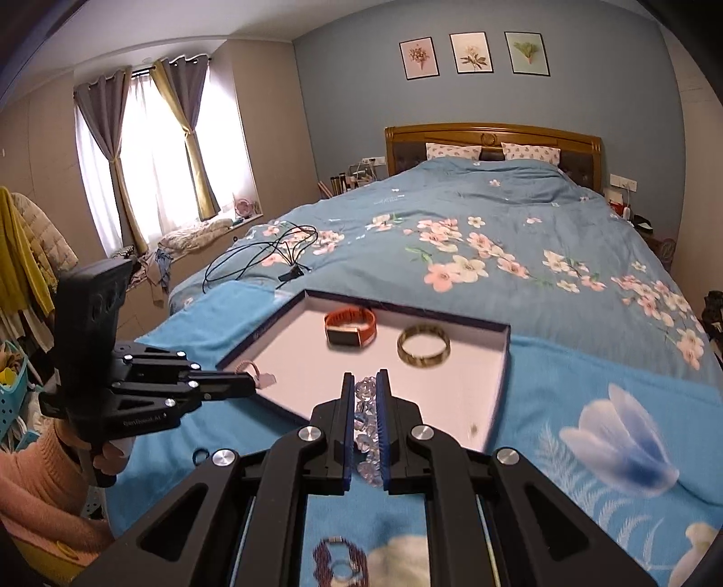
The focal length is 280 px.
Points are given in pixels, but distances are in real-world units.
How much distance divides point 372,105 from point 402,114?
1.032 ft

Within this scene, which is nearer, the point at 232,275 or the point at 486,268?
the point at 486,268

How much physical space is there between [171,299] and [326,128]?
237.4 centimetres

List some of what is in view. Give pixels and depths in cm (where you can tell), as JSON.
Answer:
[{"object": "brownish bangle", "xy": [424, 345]}, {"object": "thin pink braided cord bracelet", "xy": [252, 368]}, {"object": "shallow dark-blue tray", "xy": [504, 361], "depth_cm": 25.2}, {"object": "orange smartwatch", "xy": [350, 325]}, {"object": "purple bead bracelet", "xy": [339, 562]}, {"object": "clear bead bracelet", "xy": [366, 422]}]

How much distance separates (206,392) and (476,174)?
1.822 metres

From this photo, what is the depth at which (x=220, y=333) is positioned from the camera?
404 millimetres

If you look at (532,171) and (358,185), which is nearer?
(532,171)

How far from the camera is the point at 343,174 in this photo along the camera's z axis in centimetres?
241.6

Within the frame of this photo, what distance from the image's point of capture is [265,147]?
7.089 feet

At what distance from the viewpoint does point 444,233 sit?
730mm

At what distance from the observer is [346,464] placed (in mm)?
70

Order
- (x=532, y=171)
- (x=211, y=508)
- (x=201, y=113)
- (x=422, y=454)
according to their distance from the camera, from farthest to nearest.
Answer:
(x=201, y=113)
(x=532, y=171)
(x=422, y=454)
(x=211, y=508)

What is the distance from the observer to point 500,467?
0.201 feet

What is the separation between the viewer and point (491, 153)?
163.1 cm

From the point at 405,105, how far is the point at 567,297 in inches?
88.00

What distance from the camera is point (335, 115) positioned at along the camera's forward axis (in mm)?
2249

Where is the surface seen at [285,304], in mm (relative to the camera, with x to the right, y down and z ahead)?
(-111, -12, 391)

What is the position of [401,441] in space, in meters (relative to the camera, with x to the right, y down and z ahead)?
(0.012, 0.040, 0.079)
